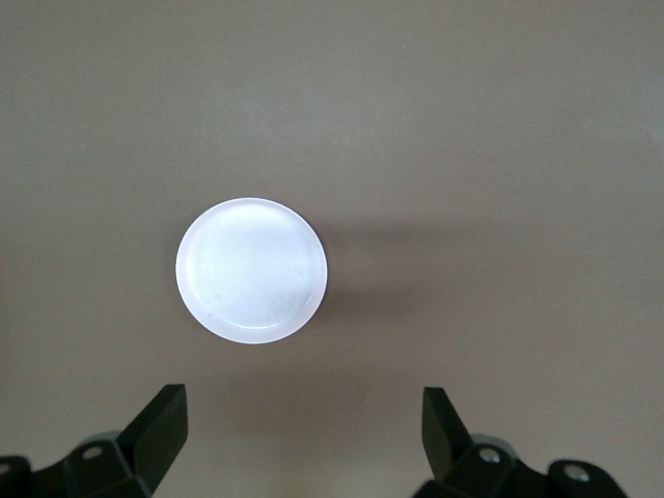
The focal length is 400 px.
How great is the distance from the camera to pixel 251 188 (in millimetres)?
492

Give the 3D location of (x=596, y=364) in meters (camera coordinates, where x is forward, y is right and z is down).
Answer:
(0.551, 0.362, 0.158)

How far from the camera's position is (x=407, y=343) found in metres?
0.54

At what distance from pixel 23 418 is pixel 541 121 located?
0.78m

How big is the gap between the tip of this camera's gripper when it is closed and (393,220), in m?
0.37

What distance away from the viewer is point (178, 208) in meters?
0.49

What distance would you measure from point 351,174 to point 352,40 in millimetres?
154

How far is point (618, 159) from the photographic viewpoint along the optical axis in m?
0.50

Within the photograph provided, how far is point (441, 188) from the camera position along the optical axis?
0.50 m

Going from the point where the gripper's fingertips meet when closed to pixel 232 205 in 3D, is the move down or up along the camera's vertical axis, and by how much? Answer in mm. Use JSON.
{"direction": "up", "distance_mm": 114}

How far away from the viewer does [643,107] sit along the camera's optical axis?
1.612ft

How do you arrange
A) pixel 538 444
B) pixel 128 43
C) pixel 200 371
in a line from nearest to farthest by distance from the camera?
pixel 128 43, pixel 200 371, pixel 538 444

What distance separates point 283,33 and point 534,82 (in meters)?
0.30

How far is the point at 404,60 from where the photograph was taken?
471 millimetres

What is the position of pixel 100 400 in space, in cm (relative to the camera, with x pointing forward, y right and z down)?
(53.4, -31.5, 20.2)

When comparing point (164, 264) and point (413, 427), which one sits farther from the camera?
point (413, 427)

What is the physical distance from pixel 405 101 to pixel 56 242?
46.2 centimetres

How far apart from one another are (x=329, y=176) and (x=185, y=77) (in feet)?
0.67

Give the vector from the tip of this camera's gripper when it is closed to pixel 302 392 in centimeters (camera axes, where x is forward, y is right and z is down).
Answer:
(38.0, -3.3, 13.3)

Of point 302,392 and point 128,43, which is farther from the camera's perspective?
point 302,392

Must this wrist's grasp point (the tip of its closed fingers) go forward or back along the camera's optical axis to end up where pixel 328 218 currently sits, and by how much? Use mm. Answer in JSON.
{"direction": "forward", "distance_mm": 339}

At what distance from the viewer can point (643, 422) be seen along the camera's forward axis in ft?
1.86

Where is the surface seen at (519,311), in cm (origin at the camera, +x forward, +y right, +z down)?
(53.5, 24.7, 8.2)

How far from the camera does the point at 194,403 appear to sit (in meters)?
0.54

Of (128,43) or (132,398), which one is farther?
(132,398)

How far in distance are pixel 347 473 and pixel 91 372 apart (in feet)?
1.23

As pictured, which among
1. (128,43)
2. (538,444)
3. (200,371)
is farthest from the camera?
(538,444)
